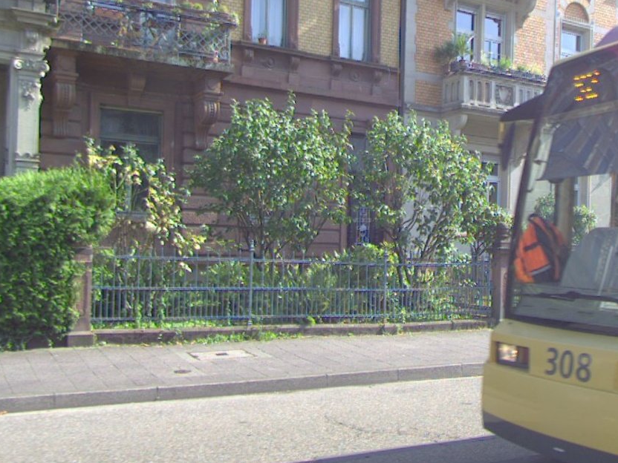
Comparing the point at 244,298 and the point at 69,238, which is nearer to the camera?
the point at 69,238

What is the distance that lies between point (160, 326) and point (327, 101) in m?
9.52

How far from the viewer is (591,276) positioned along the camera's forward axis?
16.7 ft

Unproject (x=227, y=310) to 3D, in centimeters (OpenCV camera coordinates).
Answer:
(-121, 115, 1105)

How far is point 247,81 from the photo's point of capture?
1748 centimetres

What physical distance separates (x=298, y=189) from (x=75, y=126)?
5.01 meters

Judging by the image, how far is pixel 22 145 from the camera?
13422mm

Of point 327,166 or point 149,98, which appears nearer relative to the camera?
point 327,166

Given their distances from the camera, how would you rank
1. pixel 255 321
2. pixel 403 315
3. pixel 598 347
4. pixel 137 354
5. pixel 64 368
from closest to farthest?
pixel 598 347
pixel 64 368
pixel 137 354
pixel 255 321
pixel 403 315

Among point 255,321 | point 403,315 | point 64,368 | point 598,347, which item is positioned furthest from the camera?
point 403,315

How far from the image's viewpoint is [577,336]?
4746 mm

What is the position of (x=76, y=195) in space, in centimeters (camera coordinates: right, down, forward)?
(-305, -45, 992)

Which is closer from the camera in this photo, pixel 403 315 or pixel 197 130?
pixel 403 315

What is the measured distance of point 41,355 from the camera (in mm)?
9104

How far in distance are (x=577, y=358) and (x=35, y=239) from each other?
7123 millimetres

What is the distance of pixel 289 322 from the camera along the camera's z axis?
11.3 m

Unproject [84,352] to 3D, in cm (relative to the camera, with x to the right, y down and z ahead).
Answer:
(-279, 146, 935)

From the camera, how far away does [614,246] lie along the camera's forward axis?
16.9 ft

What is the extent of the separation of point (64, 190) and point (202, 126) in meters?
7.12

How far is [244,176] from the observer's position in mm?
13259

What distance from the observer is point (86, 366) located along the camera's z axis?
856 cm

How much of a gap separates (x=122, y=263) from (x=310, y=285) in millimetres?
2862

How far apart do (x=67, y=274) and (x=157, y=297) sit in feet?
4.18
